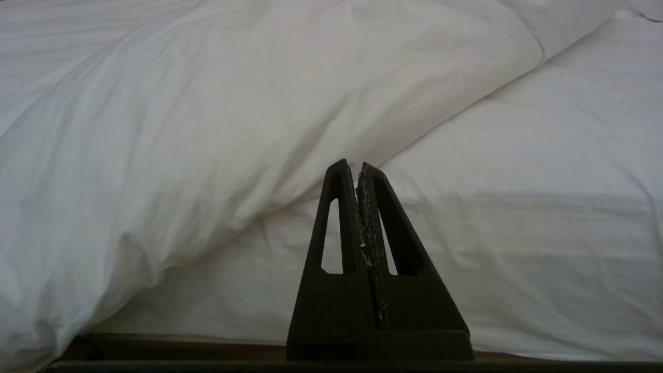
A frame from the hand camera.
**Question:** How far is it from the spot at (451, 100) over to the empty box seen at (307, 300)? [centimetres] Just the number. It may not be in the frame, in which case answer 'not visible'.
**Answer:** not visible

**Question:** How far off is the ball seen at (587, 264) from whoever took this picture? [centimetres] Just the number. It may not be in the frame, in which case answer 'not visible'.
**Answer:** not visible

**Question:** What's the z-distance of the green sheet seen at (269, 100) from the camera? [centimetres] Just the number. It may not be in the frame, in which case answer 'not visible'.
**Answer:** not visible

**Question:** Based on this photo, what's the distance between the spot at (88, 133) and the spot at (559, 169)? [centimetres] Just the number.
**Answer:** 43.2

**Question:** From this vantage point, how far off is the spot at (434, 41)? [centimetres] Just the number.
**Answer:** 33.6

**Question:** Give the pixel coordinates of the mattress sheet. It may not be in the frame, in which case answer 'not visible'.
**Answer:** (544, 206)

